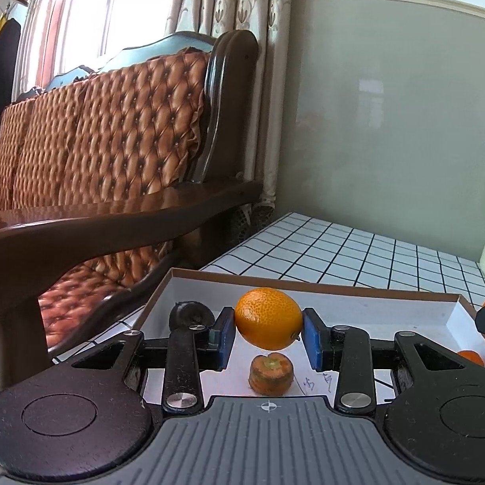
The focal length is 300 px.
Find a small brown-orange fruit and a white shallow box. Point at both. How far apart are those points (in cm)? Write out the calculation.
Small brown-orange fruit: at (271, 375), depth ≈ 20.8 cm
White shallow box: at (388, 307), depth ≈ 30.0 cm
Difference in the image plane ≈ 13.1 cm
Depth difference = 30.0 - 20.8 = 9.2 cm
Straight-line distance = √(difference in the image plane² + depth difference²) = √(13.1² + 9.2²) = 16.0 cm
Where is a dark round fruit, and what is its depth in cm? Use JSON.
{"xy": [190, 316], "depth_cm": 25.4}
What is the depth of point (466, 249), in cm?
55.1
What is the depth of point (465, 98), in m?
0.465
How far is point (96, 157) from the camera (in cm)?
63.6
